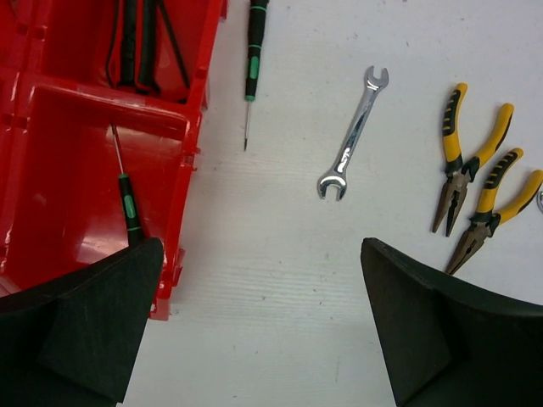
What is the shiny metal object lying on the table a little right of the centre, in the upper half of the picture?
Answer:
It is a silver wrench with an open jaw at each end.
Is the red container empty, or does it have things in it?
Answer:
It has things in it, including a screwdriver in the nearer compartment.
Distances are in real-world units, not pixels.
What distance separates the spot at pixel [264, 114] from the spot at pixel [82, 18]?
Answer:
approx. 6.7 inches
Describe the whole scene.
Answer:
Hand tools are laid out on a white surface, seen from above between two dark gripper fingers. A red compartment box holding some tools is on the left, with a green and black screwdriver and a silver wrench lying to its right. Two pairs of pliers with yellow and black handles are at the far right.
